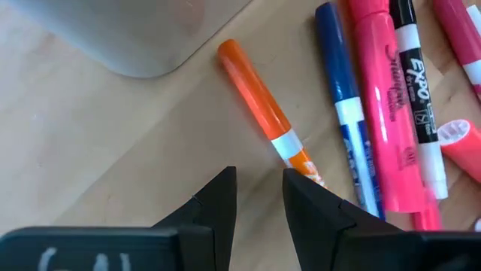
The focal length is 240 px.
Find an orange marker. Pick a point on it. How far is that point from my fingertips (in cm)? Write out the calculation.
Where the fingertips would meet: pixel (264, 180), depth ≈ 11.0 cm
Orange marker: pixel (264, 108), depth ≈ 10.0 cm
Forward = object depth - fingertip depth = 10.0 - 11.0 = -1.0 cm
Right of the fingertips ≈ -0.1 cm
Down from the fingertips ≈ -3.1 cm
Total distance = √(forward² + right² + down²) = √((-1.0)² + (-0.1)² + (-3.1)²) = 3.3 cm
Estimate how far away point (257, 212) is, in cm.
10.8
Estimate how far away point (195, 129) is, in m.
0.104
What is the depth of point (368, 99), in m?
0.109
